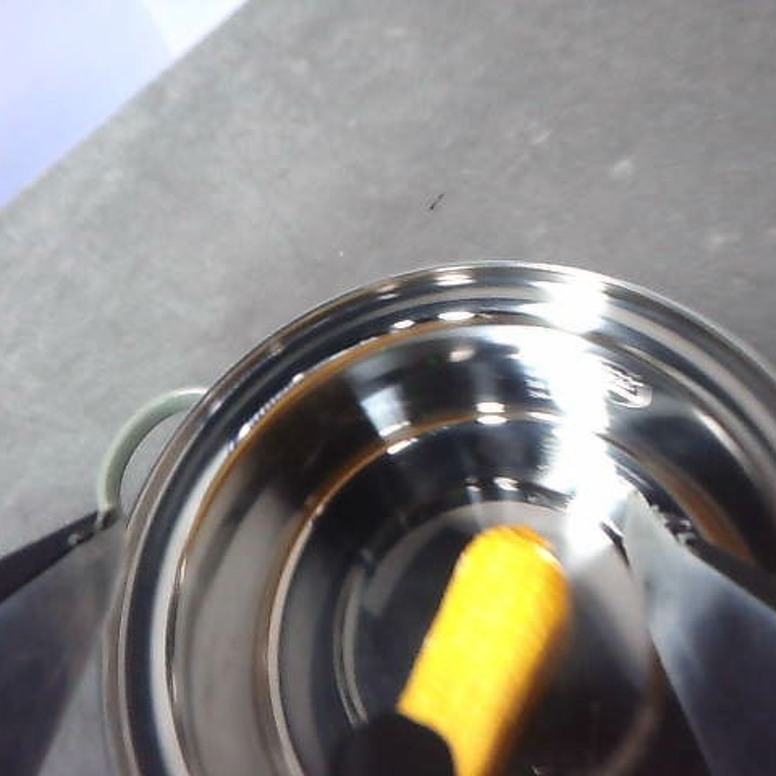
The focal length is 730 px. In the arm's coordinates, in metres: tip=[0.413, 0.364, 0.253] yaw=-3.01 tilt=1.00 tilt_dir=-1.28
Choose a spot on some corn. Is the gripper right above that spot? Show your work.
Corn: pixel (490, 647)
Going straight down, the gripper lands at: (473, 696)
Gap right in the picture ≈ 0.007 m
Gap up in the picture ≈ 0.015 m
Picture right, in the arm's axes = (cos(yaw), sin(yaw)) = (cos(-3.01), sin(-3.01)) = (-0.991, -0.131)
Picture up, in the arm's axes = (-sin(yaw), cos(yaw)) = (0.131, -0.991)
Move = gap right · picture right + gap up · picture up = 0.007 · (-0.991, -0.131) + 0.015 · (0.131, -0.991) = (-0.005, -0.016) m
Target = tip + move = (0.413, 0.364) + (-0.005, -0.016) = (0.408, 0.348) m
Distance to move = √((-0.005)² + (-0.016)²) = 0.017 m
Lined up (within 0.02 m)? 0.017 < 0.02, so yes
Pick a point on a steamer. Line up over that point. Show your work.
Steamer: pixel (272, 484)
Going straight down, the gripper lands at: (473, 696)
Gap right in the picture ≈ -0.076 m
Gap up in the picture ≈ 0.083 m
Picture right, in the arm's axes = (cos(yaw), sin(yaw)) = (cos(-3.01), sin(-3.01)) = (-0.991, -0.131)
Picture up, in the arm's axes = (-sin(yaw), cos(yaw)) = (0.131, -0.991)
Move = gap right · picture right + gap up · picture up = -0.076 · (-0.991, -0.131) + 0.083 · (0.131, -0.991) = (0.086, -0.072) m
Target = tip + move = (0.413, 0.364) + (0.086, -0.072) = (0.499, 0.292) m
Distance to move = √(0.086² + (-0.072)²) = 0.112 m
Lined up before moving (within 0.02 m)? 0.112 ≥ 0.02, so no
